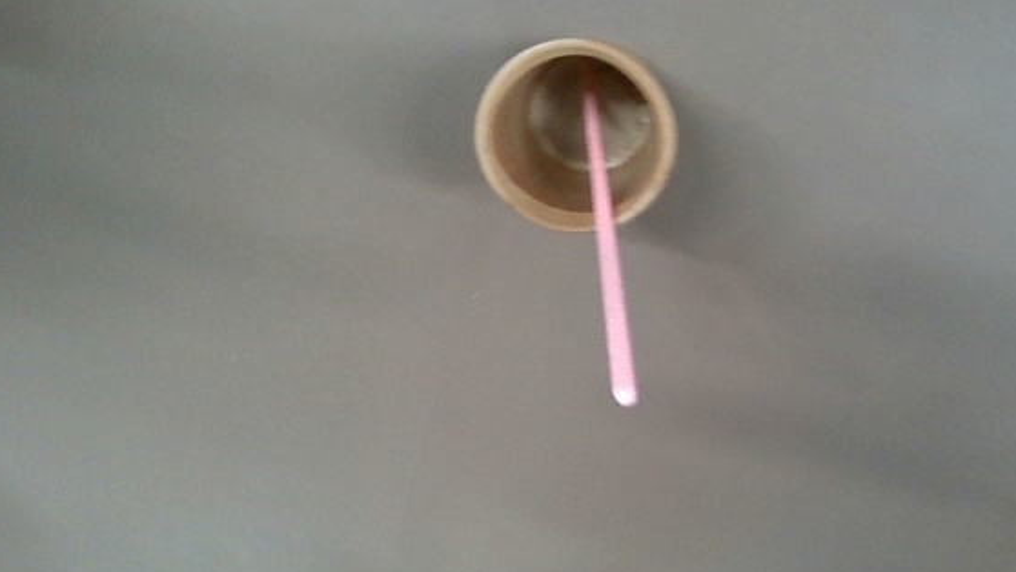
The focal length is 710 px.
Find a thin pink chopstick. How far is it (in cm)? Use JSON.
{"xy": [621, 365], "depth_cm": 25.1}
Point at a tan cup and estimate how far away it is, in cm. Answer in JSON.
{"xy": [528, 128], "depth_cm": 38.5}
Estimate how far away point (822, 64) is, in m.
0.386
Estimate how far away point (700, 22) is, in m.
0.384
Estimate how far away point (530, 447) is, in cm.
50.3
